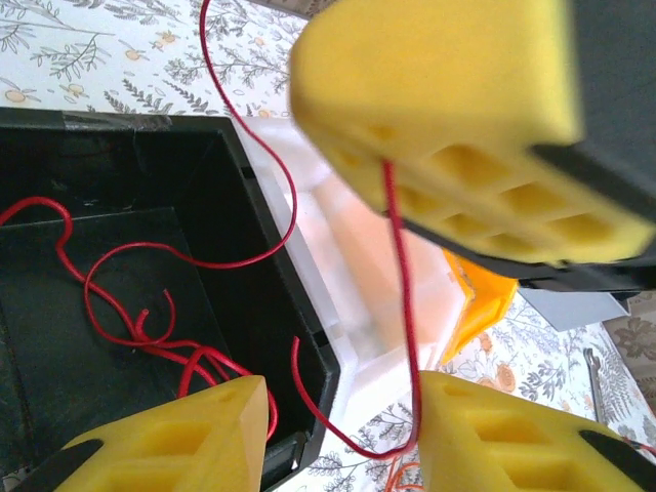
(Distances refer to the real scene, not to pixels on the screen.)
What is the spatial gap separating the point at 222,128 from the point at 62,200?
0.273 ft

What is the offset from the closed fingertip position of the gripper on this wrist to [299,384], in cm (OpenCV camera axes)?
(-1.6, 3.0, 9.0)

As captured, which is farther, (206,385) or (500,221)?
(206,385)

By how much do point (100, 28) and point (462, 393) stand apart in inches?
13.11

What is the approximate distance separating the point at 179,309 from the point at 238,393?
0.159 metres

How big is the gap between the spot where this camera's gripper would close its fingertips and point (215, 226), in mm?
144

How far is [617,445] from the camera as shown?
60 millimetres

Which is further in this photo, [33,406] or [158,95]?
[158,95]

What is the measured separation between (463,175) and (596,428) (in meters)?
0.047

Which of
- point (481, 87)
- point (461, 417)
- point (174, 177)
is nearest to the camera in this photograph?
point (481, 87)

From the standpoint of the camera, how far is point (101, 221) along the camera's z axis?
220 mm

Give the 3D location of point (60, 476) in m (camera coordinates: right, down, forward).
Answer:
(-0.039, 0.033, 0.057)

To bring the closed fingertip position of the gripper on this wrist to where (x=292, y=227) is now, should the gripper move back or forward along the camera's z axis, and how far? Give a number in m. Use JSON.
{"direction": "forward", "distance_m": 0.104}

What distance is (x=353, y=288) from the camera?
313mm

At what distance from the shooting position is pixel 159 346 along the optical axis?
0.665 ft

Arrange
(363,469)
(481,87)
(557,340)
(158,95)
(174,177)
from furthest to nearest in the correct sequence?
(557,340), (158,95), (363,469), (174,177), (481,87)

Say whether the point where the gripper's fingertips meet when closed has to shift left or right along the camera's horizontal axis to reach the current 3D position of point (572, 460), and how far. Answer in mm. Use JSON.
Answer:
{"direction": "right", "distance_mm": 33}

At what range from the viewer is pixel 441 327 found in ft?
0.889

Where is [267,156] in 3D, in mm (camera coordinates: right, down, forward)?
(-35, -48, 214)

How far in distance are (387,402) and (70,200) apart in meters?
0.209

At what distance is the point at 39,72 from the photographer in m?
0.240

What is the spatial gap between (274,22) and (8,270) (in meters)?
0.349

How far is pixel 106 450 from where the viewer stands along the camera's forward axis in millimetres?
62

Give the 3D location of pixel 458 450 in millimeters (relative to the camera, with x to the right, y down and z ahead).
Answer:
(20, 31, 61)

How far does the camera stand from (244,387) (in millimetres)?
83

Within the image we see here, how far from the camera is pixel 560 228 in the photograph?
68 mm
